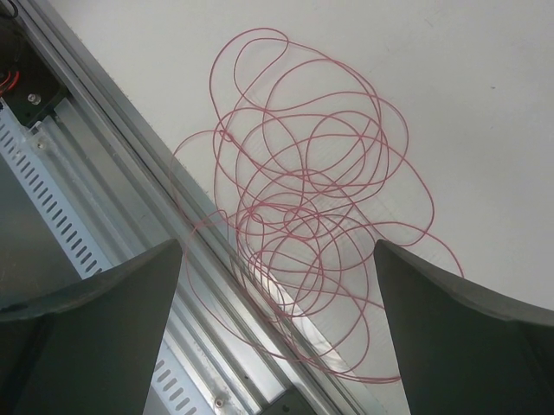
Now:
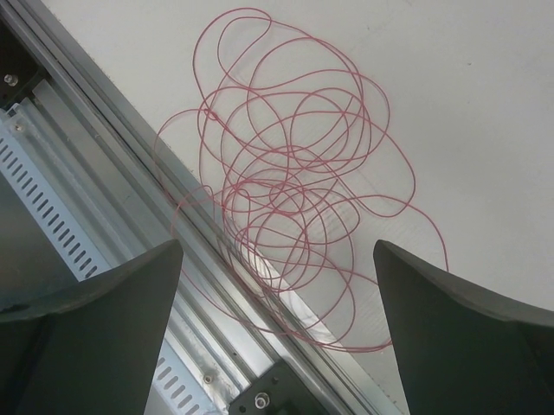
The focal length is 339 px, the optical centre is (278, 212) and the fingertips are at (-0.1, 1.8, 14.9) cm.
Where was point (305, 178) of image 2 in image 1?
[320, 203]
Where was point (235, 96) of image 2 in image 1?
[250, 117]
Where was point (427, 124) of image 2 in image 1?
[447, 149]
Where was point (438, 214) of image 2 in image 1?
[457, 244]
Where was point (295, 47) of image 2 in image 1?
[312, 68]
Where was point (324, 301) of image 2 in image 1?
[337, 328]
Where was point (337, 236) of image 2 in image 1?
[351, 263]
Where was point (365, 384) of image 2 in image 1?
out of view
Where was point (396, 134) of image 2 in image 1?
[415, 159]
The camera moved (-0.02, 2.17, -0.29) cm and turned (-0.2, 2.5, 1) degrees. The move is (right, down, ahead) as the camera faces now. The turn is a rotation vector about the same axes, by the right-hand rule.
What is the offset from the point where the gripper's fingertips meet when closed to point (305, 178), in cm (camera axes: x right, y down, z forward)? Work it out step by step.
Match in image 1: (320, 203)
Lens distortion: small
Without the rotation = (320, 203) rotated by (0.2, -2.5, -1) degrees = (305, 201)
Shift in y = 201 - 178 = 23 px
Pixels from centre = 201 - 212 = -11 px
Depth = (focal length * move down - pixels from centre * move ahead) / shift = (339 * 2.17 - (-11) * (-0.29)) / 23 = (735.63 - 3.19) / 23 = 732.44 / 23 = 31.8 cm
Right of the camera = (x - centre x) * depth / focal length = (305 - 278) * 31.8 / 339 = 2.5 cm
Down from the camera = (y - centre y) * depth / focal length = (178 - 212) * 31.8 / 339 = -3.2 cm
Offset = (right, down, depth) - fingertips = (2.5, -3.2, 31.8) - (-0.1, 1.8, 14.9) = (2.6, -5.0, 16.9) cm
Is that point where the fingertips would close? no
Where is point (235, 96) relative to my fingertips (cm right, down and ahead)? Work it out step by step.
Match in image 1: (250, 117)
Lens distortion: small
Without the rotation = (250, 117) rotated by (0.2, -2.5, -1) degrees = (233, 116)
Shift in y = 116 - 96 = 20 px
Pixels from centre = 116 - 212 = -96 px
Depth = (focal length * move down - pixels from centre * move ahead) / shift = (339 * 2.17 - (-96) * (-0.29)) / 20 = (735.63 - 27.84) / 20 = 707.79 / 20 = 35.4 cm
Right of the camera = (x - centre x) * depth / focal length = (235 - 278) * 35.4 / 339 = -4.5 cm
Down from the camera = (y - centre y) * depth / focal length = (96 - 212) * 35.4 / 339 = -12.1 cm
Offset = (right, down, depth) - fingertips = (-4.5, -12.1, 35.4) - (-0.1, 1.8, 14.9) = (-4.4, -13.9, 20.5) cm
Is that point where the fingertips would close? no
